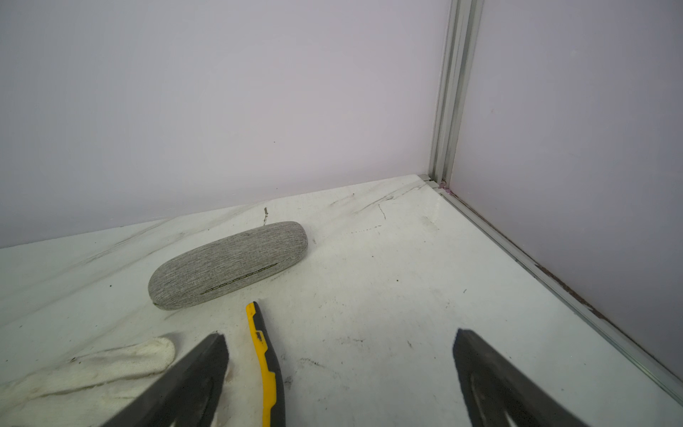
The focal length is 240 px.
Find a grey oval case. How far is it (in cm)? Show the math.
Pixel: (238, 260)
Edges: (218, 240), (237, 289)
Size in the image = sqrt((237 - 218)**2 + (289 - 240)**2) = 53 px
True size ~ 5.5 cm
Depth = focal length * true size / size in the image = 240 * 5.5 / 53 = 24.9 cm
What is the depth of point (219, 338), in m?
0.09
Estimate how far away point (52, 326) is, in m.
0.23
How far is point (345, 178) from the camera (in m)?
0.44
